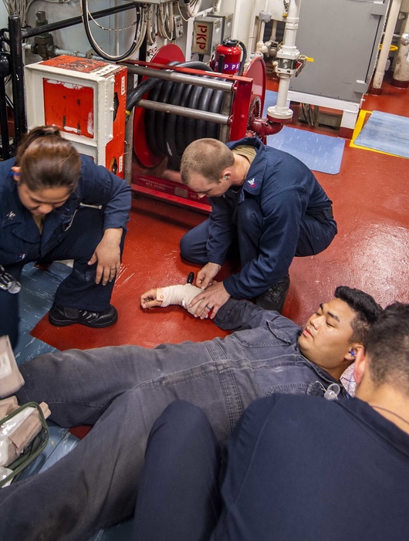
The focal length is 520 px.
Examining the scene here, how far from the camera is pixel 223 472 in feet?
4.89

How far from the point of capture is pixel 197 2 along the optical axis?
12.5 ft

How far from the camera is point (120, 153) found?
125 inches

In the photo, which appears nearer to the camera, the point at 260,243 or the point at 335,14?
the point at 260,243

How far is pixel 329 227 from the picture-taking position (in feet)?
9.99

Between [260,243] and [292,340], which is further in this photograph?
[260,243]

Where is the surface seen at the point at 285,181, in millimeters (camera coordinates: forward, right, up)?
(2603, 398, 451)

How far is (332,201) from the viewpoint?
4.31m

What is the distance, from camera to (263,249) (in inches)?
105

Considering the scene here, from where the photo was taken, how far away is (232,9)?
568 cm

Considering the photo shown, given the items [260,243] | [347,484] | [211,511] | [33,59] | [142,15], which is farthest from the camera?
[33,59]

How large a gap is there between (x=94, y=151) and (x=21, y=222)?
1.04 meters

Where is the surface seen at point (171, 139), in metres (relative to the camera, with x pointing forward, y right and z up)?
(3.59, -0.24, 0.94)

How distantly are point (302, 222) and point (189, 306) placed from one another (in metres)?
0.78

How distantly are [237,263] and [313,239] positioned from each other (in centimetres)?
59

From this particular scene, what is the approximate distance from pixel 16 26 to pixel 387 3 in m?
4.01

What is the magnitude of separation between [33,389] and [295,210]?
1439mm

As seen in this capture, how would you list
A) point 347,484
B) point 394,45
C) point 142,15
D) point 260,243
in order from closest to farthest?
point 347,484 < point 260,243 < point 142,15 < point 394,45

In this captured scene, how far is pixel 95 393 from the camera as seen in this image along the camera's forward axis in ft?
6.76

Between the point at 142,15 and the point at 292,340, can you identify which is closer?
the point at 292,340

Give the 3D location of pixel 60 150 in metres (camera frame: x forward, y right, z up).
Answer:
(1.80, -0.52, 0.44)

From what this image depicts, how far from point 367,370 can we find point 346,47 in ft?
15.5

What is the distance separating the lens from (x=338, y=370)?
1.98m
